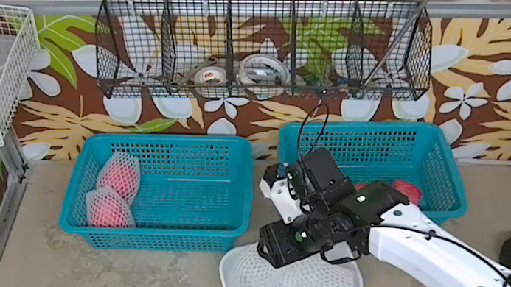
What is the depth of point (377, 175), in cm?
121.1
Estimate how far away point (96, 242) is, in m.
1.04
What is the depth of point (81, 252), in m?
1.08
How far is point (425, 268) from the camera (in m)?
0.58
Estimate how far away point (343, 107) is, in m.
1.16
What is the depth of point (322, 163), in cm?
69.6
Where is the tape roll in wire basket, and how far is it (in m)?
(206, 76), 0.979 m
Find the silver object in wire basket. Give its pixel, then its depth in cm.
(264, 71), 98.9 cm
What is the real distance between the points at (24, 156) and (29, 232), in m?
0.24
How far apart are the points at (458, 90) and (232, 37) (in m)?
0.49
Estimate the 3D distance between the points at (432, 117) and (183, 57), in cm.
55.3
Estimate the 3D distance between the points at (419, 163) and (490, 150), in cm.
18.7
